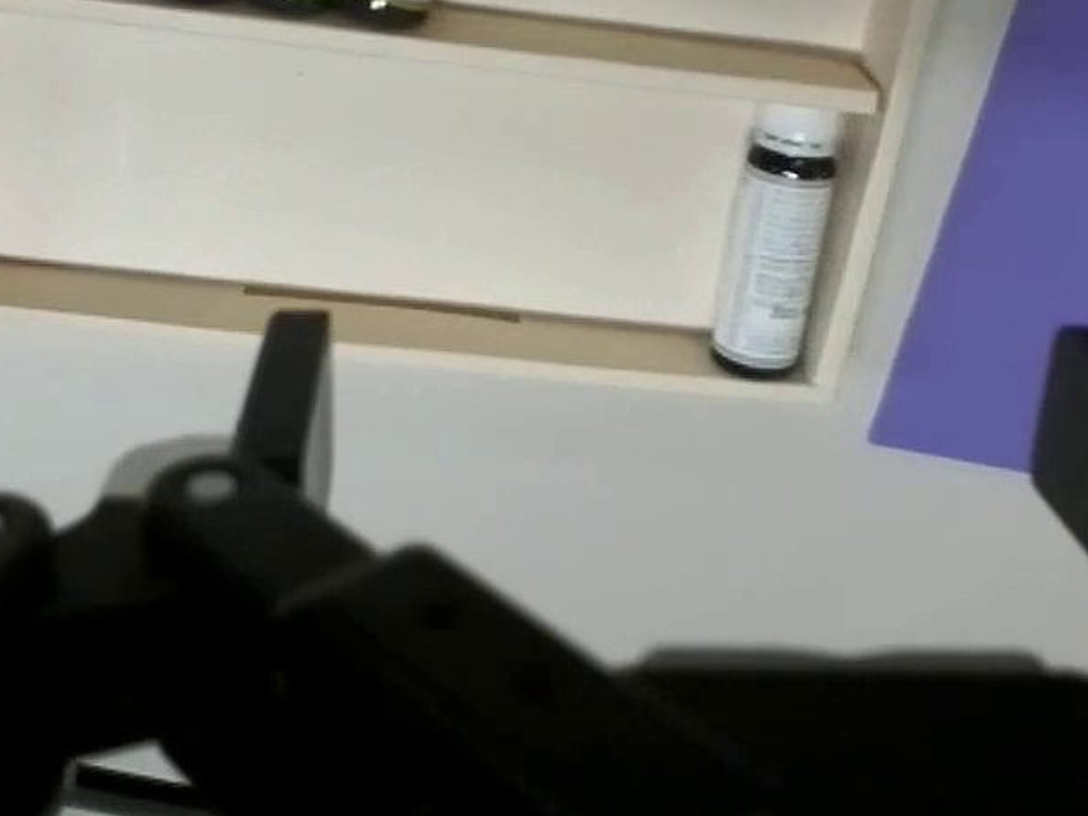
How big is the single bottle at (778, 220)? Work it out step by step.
Actual size ≈ 7.7 cm
Edge pixels: (751, 376), (799, 108)
Apparent size = √((799 − 751)² + (376 − 108)²) = 272 px
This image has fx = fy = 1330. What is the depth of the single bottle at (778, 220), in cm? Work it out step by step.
Distance = focal length × actual size ÷ apparent size = 1330 × 7.7 ÷ 272 = 37.7 cm
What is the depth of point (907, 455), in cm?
41.2
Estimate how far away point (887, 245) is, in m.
0.386
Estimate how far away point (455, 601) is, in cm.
9.3
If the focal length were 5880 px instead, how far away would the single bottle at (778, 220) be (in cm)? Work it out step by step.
Distance = focal length × actual size ÷ apparent size = 5880 × 7.7 ÷ 272 = 166.5 cm
